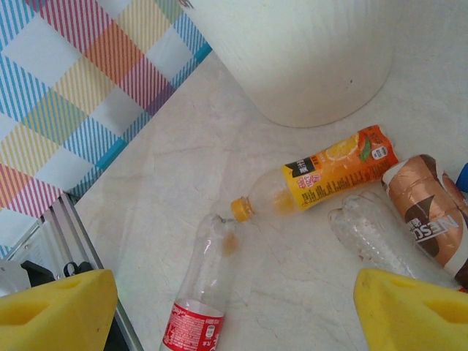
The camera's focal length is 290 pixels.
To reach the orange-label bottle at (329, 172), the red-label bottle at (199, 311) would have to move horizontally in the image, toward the right.
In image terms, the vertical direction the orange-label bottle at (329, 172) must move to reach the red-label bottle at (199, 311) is down.
